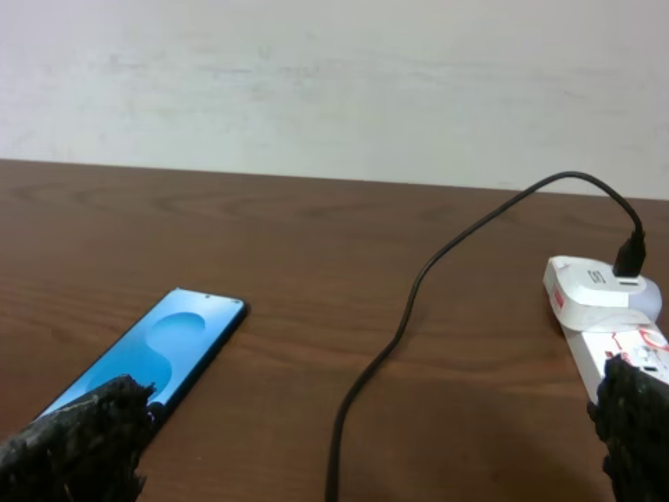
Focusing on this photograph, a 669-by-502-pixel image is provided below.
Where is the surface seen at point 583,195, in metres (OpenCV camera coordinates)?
(0.317, -0.070, 0.555)

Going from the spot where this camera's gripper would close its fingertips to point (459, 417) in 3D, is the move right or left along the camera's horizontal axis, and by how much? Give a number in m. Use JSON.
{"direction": "right", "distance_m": 0.074}

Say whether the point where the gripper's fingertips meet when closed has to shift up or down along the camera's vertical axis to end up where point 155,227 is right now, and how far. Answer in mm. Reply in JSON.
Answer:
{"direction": "up", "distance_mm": 60}

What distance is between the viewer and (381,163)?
59.9 cm

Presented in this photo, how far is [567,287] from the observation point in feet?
1.050

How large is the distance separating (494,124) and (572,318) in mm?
306

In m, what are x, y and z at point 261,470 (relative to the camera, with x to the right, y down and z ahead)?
(-0.041, 0.125, 0.260)

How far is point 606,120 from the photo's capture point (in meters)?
0.517

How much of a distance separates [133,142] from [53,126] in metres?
0.120

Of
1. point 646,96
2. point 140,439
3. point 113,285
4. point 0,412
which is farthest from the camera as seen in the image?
point 646,96

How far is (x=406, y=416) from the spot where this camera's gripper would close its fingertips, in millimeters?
209

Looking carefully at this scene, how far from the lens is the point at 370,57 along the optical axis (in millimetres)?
535

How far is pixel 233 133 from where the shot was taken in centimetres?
61.8

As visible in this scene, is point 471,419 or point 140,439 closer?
point 140,439

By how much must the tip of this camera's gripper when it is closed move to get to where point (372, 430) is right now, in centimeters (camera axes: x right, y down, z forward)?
(1.9, 7.6, 18.4)

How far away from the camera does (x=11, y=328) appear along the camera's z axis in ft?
1.233

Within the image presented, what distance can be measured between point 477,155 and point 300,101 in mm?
236

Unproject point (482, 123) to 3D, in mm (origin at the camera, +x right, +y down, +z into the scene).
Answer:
(184, -157, 547)

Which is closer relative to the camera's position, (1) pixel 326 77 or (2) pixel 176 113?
(1) pixel 326 77

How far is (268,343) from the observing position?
0.349 metres

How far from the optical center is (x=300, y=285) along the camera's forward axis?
412 millimetres

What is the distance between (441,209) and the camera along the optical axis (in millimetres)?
535

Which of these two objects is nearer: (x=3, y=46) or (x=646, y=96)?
(x=646, y=96)

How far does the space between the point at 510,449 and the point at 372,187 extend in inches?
15.33

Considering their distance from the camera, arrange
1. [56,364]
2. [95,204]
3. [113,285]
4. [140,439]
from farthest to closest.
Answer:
[95,204], [113,285], [56,364], [140,439]

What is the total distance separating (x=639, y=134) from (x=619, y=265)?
29.3 centimetres

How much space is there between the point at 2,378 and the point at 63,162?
46.2 cm
